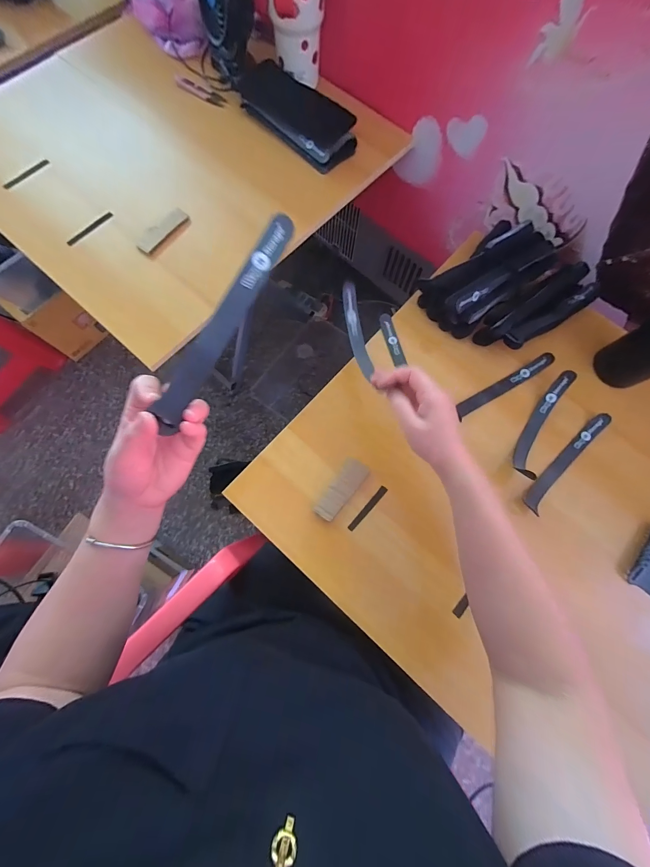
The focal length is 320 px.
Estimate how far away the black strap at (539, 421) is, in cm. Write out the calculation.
Edges: (565, 370), (523, 475)
Real size ~ 15.7 cm
Size in the image = sqrt((565 - 523)**2 + (475 - 370)**2) = 113 px
Distance = focal length * real size / size in the image = 320 * 15.7 / 113 = 44.5 cm
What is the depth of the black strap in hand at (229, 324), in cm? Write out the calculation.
Edges: (286, 215), (158, 427)
Real size ~ 20.0 cm
Size in the image = sqrt((286 - 158)**2 + (427 - 215)**2) = 248 px
Distance = focal length * real size / size in the image = 320 * 20.0 / 248 = 25.8 cm
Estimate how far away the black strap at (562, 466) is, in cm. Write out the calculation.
Edges: (603, 413), (528, 508)
Real size ~ 17.2 cm
Size in the image = sqrt((603 - 528)**2 + (508 - 413)**2) = 121 px
Distance = focal length * real size / size in the image = 320 * 17.2 / 121 = 45.5 cm
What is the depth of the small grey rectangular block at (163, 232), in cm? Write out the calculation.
Edges: (139, 251), (184, 211)
Real size ~ 8.9 cm
Size in the image = sqrt((184 - 139)**2 + (251 - 211)**2) = 60 px
Distance = focal length * real size / size in the image = 320 * 8.9 / 60 = 47.5 cm
